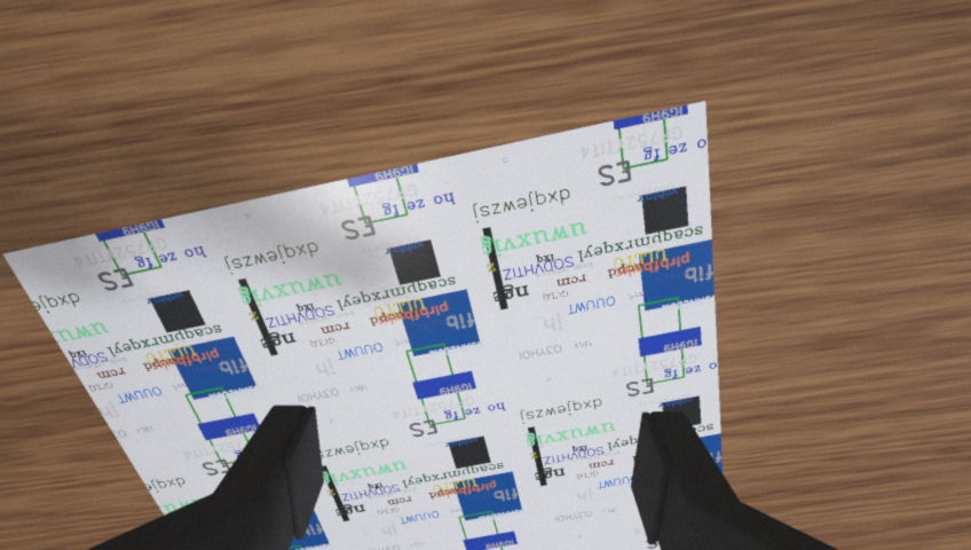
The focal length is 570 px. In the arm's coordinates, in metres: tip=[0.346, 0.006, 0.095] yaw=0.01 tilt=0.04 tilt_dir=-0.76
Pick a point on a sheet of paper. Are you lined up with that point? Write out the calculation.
Sheet of paper: at (418, 336)
Going straight down, the gripper lands at: (475, 321)
Error right in the image ≈ -0.019 m
Error up in the image ≈ -0.006 m
Image right, in the arm's axes = (cos(yaw), sin(yaw)) = (cos(0.01), sin(0.01)) = (1.000, 0.010)
Image up, in the arm's axes = (-sin(yaw), cos(yaw)) = (-0.010, 1.000)
Move = error right × image right + error up × image up = -0.019 × (1.000, 0.010) + (-0.006) × (-0.010, 1.000) = (-0.019, -0.006) m
Target = tip + move = (0.346, 0.006) + (-0.019, -0.006) = (0.327, 0.000) m
Length of the move = √((-0.019)² + (-0.006)²) = 0.01992 m
Lined up (within 0.02 m)? 0.01992 < 0.02, so yes
